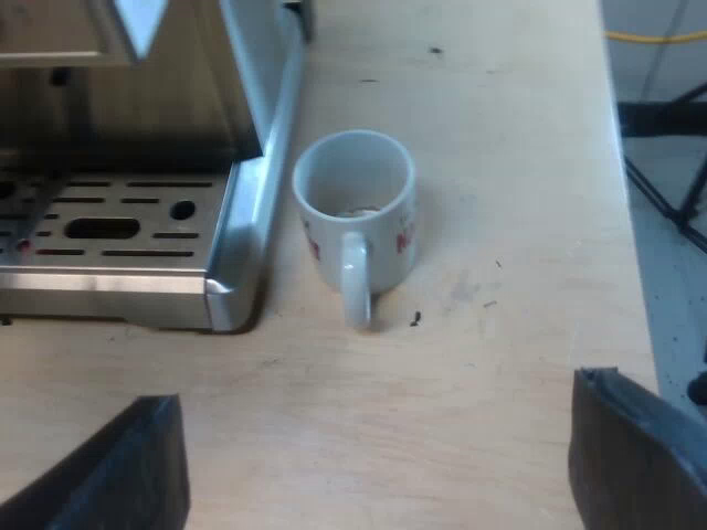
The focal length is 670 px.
larger camera distance the mug near (354, 182) or the point at (552, 76):
The point at (552, 76).
estimated depth of the point at (133, 285):
465 mm.
the point at (455, 186) distance from viewpoint:
563 mm.
the point at (31, 40)/the point at (326, 149) closer to camera:
The point at (31, 40).
the point at (629, 39) depth:
1207 mm.
measured depth of the point at (310, 160):
470 mm.
